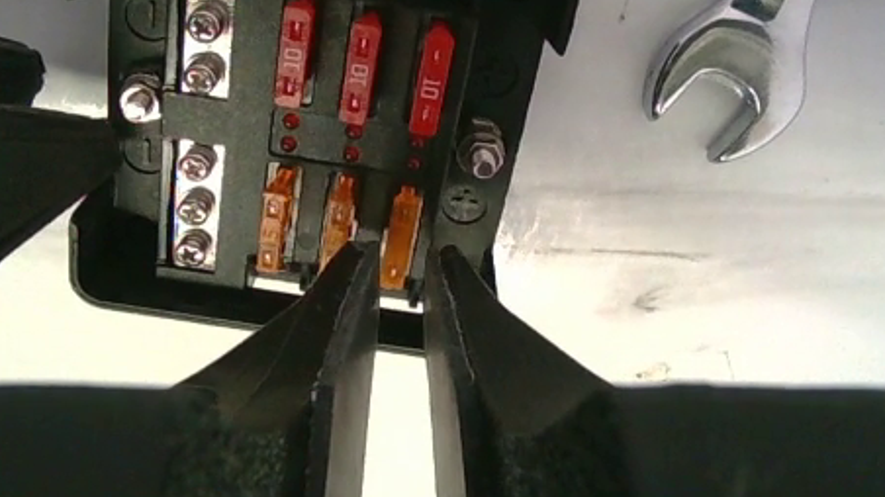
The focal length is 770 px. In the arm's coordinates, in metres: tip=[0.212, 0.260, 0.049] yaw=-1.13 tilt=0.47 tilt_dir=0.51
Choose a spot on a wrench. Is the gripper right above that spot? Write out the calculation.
Wrench: at (746, 44)
Going straight down, the gripper lands at: (388, 241)
Offset right in the image ≈ 0.075 m
Offset up in the image ≈ 0.035 m
Image right, in the arm's axes = (cos(yaw), sin(yaw)) = (cos(-1.13), sin(-1.13)) = (0.427, -0.904)
Image up, in the arm's axes = (-sin(yaw), cos(yaw)) = (0.904, 0.427)
Move = offset right · image right + offset up · image up = 0.075 · (0.427, -0.904) + 0.035 · (0.904, 0.427) = (0.064, -0.053) m
Target = tip + move = (0.212, 0.260) + (0.064, -0.053) = (0.276, 0.207) m
Distance to move = √(0.064² + (-0.053)²) = 0.083 m
Lined up (within 0.02 m)? 0.083 ≥ 0.02, so no
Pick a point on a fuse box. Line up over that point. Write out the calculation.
Fuse box: at (324, 63)
Going straight down, the gripper lands at: (388, 241)
Offset right in the image ≈ -0.011 m
Offset up in the image ≈ 0.037 m
Image right, in the arm's axes = (cos(yaw), sin(yaw)) = (cos(-1.13), sin(-1.13)) = (0.427, -0.904)
Image up, in the arm's axes = (-sin(yaw), cos(yaw)) = (0.904, 0.427)
Move = offset right · image right + offset up · image up = -0.011 · (0.427, -0.904) + 0.037 · (0.904, 0.427) = (0.029, 0.026) m
Target = tip + move = (0.212, 0.260) + (0.029, 0.026) = (0.241, 0.286) m
Distance to move = √(0.029² + 0.026²) = 0.039 m
Lined up already (within 0.02 m)? 0.039 ≥ 0.02, so no
